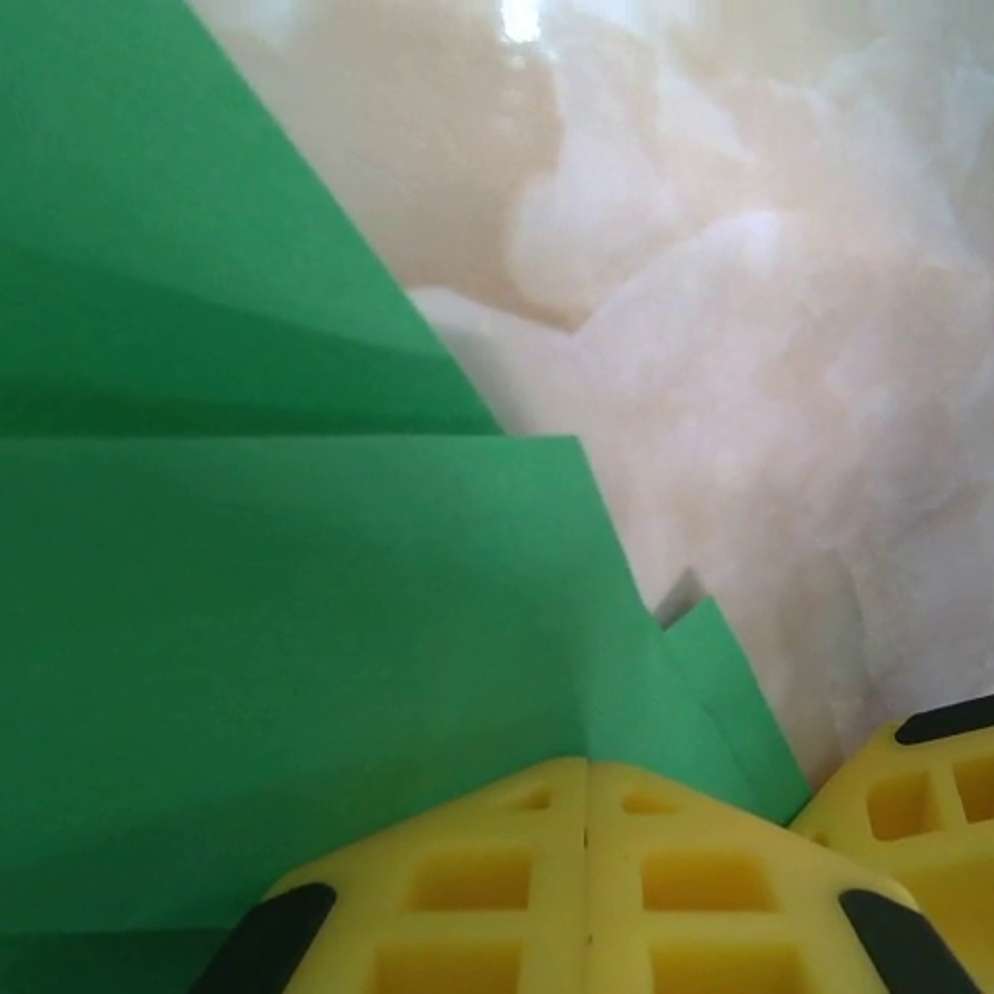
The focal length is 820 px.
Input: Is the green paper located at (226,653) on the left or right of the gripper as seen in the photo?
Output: Left, judging by the image.
